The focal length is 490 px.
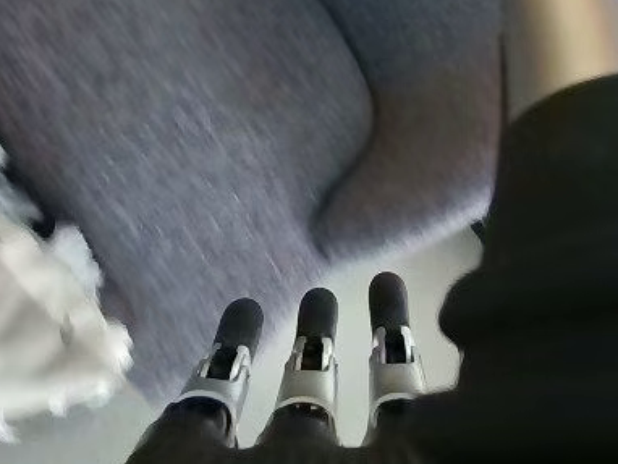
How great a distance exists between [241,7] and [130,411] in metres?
0.592

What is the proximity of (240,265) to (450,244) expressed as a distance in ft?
4.592

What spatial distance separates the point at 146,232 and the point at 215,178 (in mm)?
89

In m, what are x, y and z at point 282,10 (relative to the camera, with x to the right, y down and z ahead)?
(-0.038, -0.320, 0.688)

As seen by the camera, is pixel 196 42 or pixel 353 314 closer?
pixel 196 42

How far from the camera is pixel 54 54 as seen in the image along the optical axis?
1.350 feet

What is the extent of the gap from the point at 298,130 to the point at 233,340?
48.3 centimetres

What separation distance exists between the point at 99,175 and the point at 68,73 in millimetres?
90

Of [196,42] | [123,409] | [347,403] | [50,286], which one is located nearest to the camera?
[50,286]

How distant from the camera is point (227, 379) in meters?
0.125

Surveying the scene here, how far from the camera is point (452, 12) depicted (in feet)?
2.403

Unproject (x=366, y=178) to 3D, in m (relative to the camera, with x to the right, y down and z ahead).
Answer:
(0.071, -0.066, 0.598)

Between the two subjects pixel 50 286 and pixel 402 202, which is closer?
pixel 50 286

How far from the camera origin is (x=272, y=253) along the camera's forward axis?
0.507 meters

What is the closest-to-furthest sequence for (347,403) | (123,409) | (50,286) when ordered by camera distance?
(50,286) → (123,409) → (347,403)

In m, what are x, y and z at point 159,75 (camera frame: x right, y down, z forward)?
(-0.142, -0.151, 0.473)

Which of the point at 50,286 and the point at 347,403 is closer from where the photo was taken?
the point at 50,286

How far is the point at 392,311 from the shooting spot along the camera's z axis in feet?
0.517

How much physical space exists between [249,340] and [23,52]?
0.375m

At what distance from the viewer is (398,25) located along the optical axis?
784mm

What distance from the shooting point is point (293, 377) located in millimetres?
130

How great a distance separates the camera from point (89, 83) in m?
0.423

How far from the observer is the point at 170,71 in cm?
48.3
